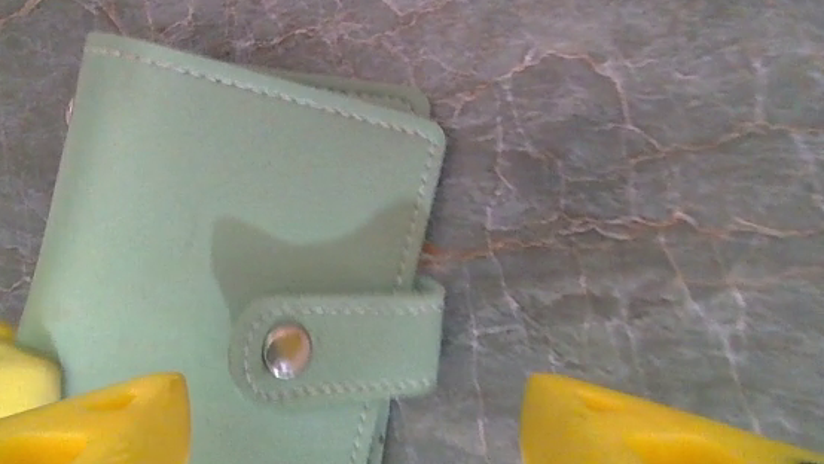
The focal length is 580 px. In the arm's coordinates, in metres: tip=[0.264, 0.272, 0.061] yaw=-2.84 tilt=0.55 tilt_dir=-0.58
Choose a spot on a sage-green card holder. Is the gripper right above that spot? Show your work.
Sage-green card holder: pixel (240, 210)
Spot straight below the gripper: (400, 355)
Error right in the image ≈ -0.027 m
Error up in the image ≈ 0.029 m
Image right, in the arm's axes = (cos(yaw), sin(yaw)) = (cos(-2.84), sin(-2.84)) = (-0.955, -0.297)
Image up, in the arm's axes = (-sin(yaw), cos(yaw)) = (0.297, -0.955)
Move = error right × image right + error up × image up = -0.027 × (-0.955, -0.297) + 0.029 × (0.297, -0.955) = (0.034, -0.020) m
Goal = tip + move = (0.264, 0.272) + (0.034, -0.020) = (0.298, 0.252) m
Length of the move = √(0.034² + (-0.020)²) = 0.039 m
Lined up (within 0.02 m)? 0.039 ≥ 0.02, so no
